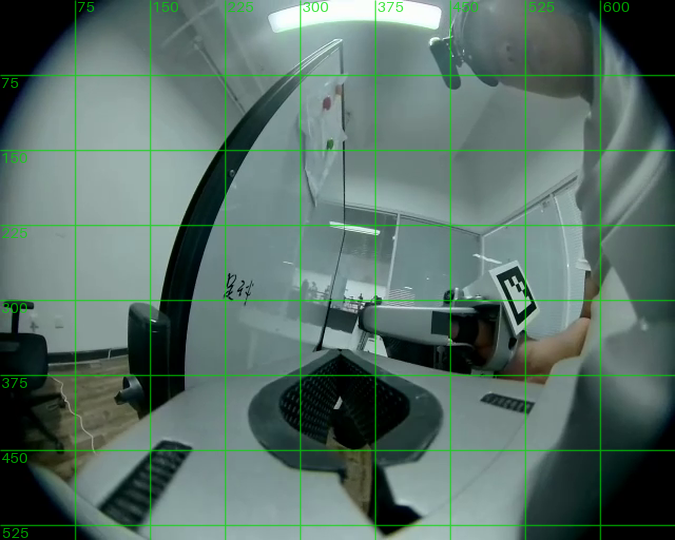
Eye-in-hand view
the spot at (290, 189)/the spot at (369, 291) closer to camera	spot at (290, 189)
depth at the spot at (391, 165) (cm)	204
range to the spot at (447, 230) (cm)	186
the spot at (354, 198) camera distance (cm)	202
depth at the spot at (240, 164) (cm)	11
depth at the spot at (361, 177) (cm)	206
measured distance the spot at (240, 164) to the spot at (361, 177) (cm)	235
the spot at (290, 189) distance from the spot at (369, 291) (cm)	175
